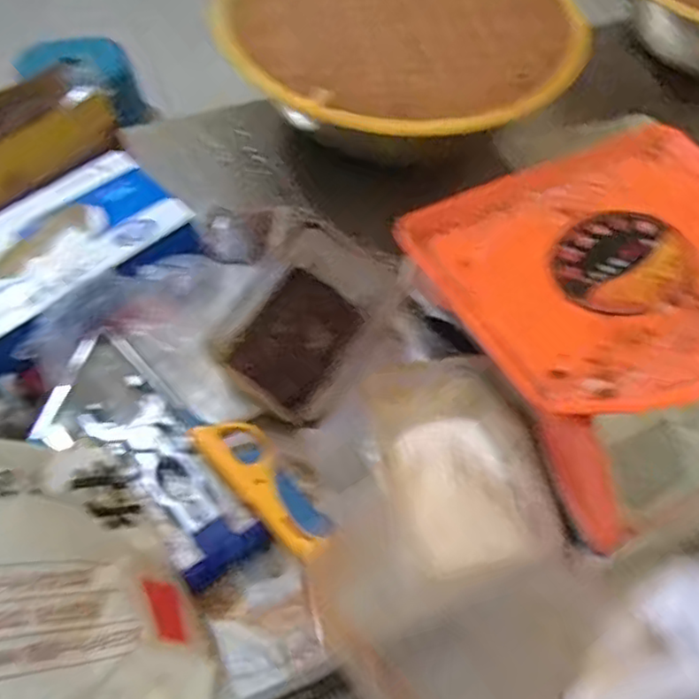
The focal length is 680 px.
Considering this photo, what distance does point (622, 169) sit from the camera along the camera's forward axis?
60.1cm

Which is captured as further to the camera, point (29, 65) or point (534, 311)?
point (29, 65)

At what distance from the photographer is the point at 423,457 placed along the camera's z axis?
52.1 cm

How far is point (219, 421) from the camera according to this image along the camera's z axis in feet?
1.801

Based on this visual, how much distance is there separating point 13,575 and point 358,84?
0.506 m

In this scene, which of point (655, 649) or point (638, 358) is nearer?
point (655, 649)

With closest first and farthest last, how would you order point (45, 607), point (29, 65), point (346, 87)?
1. point (45, 607)
2. point (346, 87)
3. point (29, 65)

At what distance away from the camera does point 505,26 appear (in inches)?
27.54

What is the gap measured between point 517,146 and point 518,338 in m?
0.363

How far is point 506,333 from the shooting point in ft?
1.576

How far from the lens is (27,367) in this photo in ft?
1.793

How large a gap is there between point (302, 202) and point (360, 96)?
0.130 metres

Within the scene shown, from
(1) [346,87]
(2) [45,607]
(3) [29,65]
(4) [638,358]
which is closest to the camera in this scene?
(2) [45,607]

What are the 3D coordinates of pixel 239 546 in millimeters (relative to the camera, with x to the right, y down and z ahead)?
(-83, 149, 511)

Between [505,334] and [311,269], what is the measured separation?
0.702 ft

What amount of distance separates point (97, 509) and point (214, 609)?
11.0 centimetres

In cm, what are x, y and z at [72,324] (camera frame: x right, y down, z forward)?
(-22.6, -2.1, 55.0)

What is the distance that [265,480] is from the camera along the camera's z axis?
0.513 meters

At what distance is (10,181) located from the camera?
64.3cm

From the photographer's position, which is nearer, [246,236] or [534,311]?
[534,311]

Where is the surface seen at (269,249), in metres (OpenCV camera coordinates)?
(-0.077, -0.096, 0.651)

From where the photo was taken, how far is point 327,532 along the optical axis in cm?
50.8

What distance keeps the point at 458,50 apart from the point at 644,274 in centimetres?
31.0
